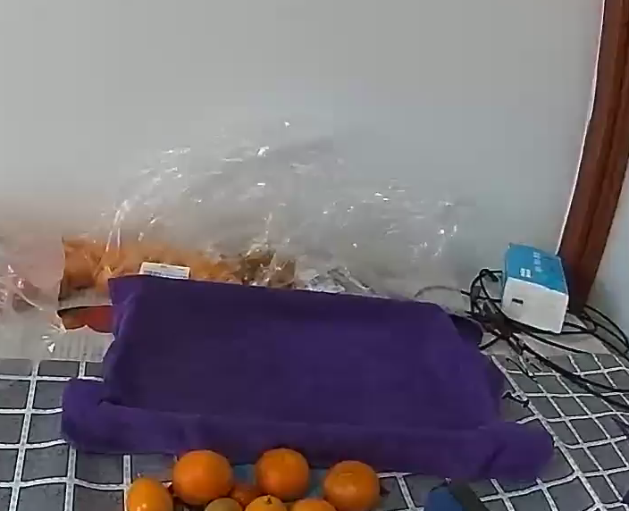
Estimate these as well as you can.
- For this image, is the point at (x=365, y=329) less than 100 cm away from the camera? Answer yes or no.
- yes
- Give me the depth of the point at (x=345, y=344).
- Around 56.4 cm.
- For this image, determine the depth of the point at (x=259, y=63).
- Roughly 62.7 cm.
